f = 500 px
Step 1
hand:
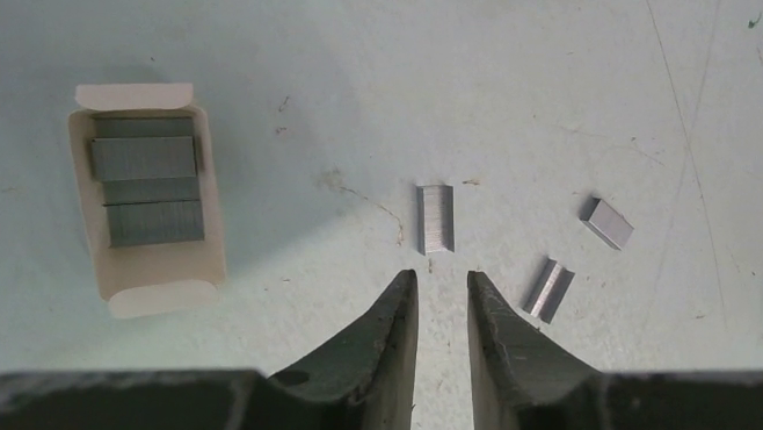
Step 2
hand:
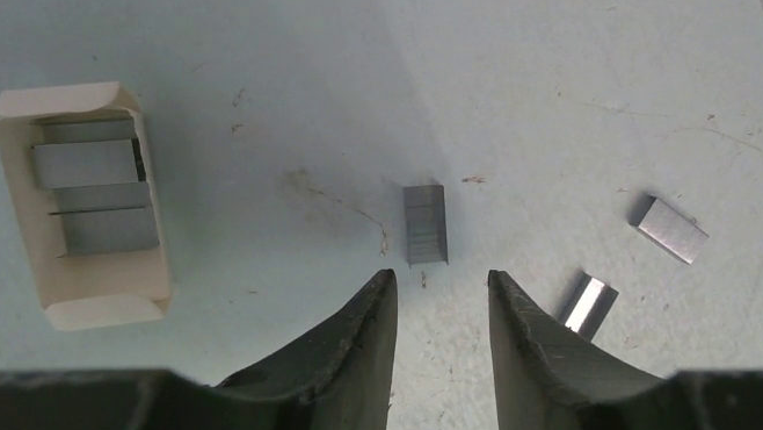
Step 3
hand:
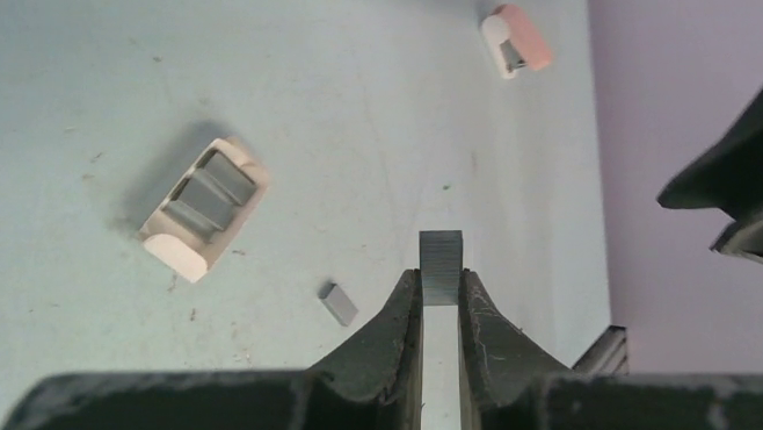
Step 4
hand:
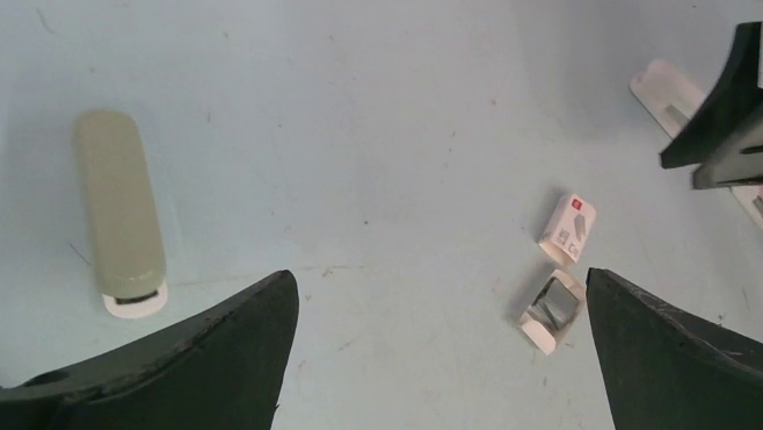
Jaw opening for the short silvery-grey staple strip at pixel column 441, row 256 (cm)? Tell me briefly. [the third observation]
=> Probably around 1.2 cm.
